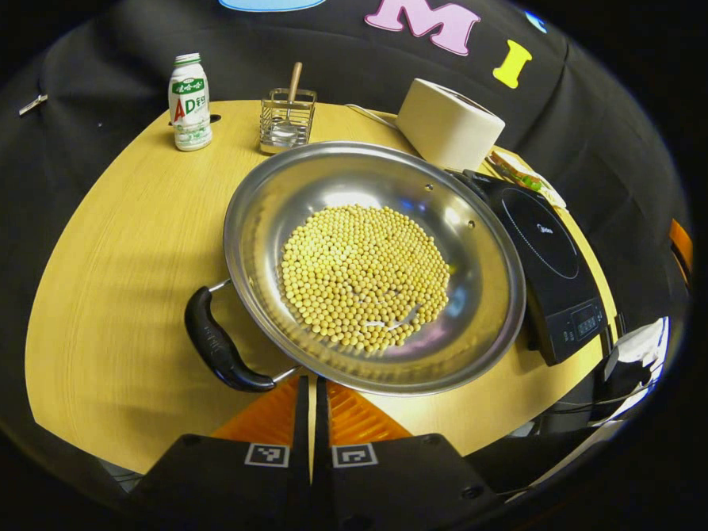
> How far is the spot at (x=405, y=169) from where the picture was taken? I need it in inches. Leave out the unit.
10.6
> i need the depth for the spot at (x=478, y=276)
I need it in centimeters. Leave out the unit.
25.4
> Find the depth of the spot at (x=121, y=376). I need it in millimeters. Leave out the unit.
129
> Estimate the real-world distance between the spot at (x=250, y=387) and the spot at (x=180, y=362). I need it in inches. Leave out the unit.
3.5
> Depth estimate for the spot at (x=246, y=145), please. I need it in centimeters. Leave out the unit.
35.5
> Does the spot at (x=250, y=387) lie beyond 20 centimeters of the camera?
No.
